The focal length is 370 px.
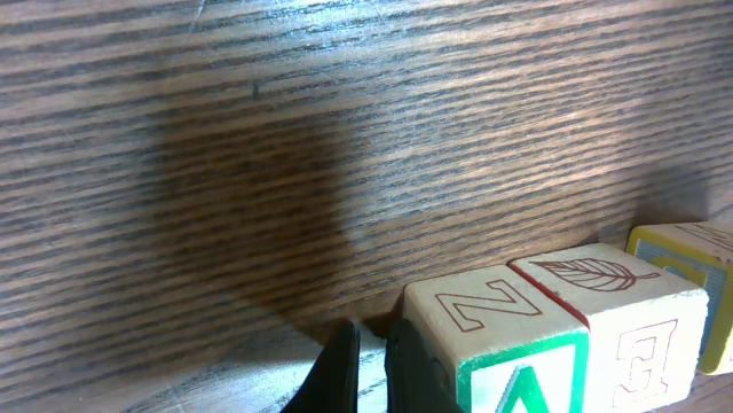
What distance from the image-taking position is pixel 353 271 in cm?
9.1

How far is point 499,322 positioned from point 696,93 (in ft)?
0.284

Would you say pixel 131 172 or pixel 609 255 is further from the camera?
pixel 609 255

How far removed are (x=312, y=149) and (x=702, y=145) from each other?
0.112 metres

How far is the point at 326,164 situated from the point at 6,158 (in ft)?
0.196

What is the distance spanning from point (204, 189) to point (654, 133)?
11.7cm

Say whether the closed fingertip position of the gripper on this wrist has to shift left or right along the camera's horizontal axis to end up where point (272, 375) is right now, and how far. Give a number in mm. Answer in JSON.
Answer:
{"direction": "left", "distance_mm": 24}

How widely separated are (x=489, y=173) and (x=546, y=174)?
1.7 cm

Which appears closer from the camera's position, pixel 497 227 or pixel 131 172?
pixel 131 172

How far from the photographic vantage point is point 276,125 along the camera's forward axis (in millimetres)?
78

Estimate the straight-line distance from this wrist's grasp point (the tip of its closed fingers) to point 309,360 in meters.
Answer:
0.015

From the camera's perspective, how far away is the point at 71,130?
0.070m

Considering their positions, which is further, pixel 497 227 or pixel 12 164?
pixel 497 227

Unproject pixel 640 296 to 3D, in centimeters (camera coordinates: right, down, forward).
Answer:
(5.8, 1.9, 7.9)

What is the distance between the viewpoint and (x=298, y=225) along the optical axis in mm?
85

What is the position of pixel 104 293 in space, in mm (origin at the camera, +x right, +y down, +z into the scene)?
(-57, 18, 79)

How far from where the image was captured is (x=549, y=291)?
85 mm

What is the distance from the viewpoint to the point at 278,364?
94 millimetres

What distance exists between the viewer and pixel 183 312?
0.084m

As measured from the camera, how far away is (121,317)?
81mm

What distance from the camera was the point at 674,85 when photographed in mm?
98

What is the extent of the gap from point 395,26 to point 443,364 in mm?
70

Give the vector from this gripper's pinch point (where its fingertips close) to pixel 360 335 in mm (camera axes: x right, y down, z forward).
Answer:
(-1, 0, 2)

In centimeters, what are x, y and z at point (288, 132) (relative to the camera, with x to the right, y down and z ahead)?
(-1.7, -1.6, 7.9)
